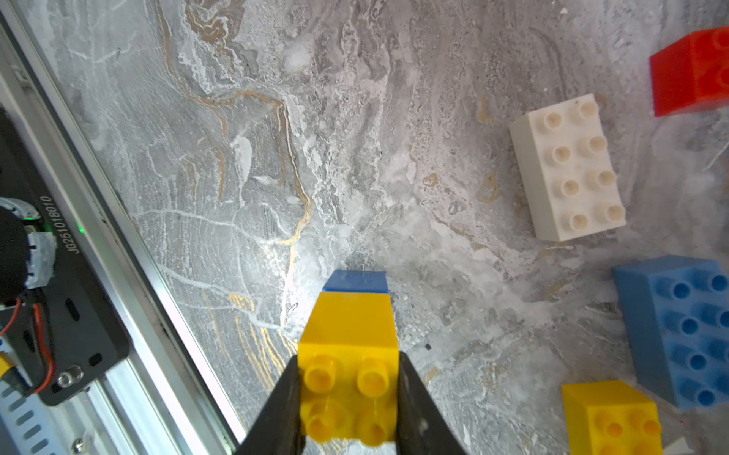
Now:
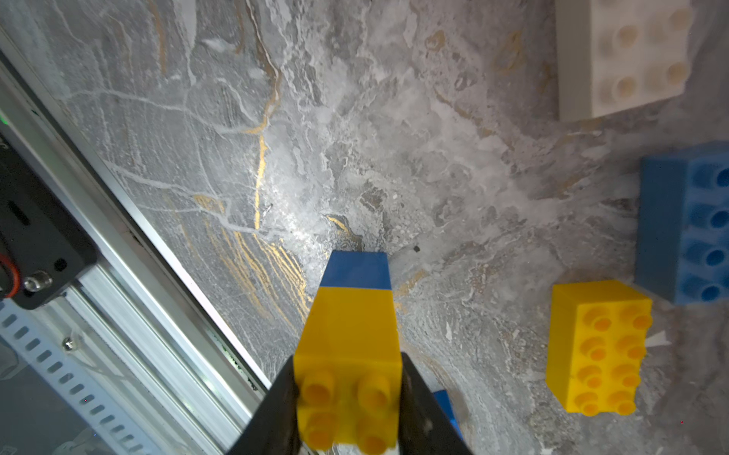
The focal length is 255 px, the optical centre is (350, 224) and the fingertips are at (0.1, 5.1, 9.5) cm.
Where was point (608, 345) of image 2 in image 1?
[625, 453]
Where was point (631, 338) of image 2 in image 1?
[646, 446]
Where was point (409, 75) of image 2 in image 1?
[412, 203]
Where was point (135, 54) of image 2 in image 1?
[200, 185]
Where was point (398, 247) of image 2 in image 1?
[411, 345]
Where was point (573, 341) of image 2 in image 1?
[591, 448]
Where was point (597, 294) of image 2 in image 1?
[603, 396]
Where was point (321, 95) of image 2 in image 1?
[342, 216]
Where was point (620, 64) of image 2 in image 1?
[571, 205]
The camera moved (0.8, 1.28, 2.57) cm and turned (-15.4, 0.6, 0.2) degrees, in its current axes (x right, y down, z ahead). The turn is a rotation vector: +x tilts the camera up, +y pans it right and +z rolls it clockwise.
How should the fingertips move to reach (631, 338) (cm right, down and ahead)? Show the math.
Match in image 1: (646, 446)
Lens distortion: small, but non-square pixels can throw off triangulation
Estimated depth ≈ 12.9 cm
Right of the camera ≈ 14.3 cm
Down from the camera ≈ 5.4 cm
Offset = (right, down, depth) − fingertips = (14.3, 5.4, 12.9) − (0.1, 5.1, 9.5) = (14.2, 0.3, 3.4) cm
Between the fingers? no
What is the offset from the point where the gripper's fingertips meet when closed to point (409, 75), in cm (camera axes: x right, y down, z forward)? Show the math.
Match in image 1: (412, 203)
Lens distortion: small, but non-square pixels can throw off triangulation
Estimated depth ≈ 12.0 cm
Right of the camera ≈ 2.8 cm
Down from the camera ≈ -6.6 cm
Offset = (right, down, depth) − fingertips = (2.8, -6.6, 12.0) − (0.1, 5.1, 9.5) = (2.7, -11.7, 2.5) cm
Between the fingers? no
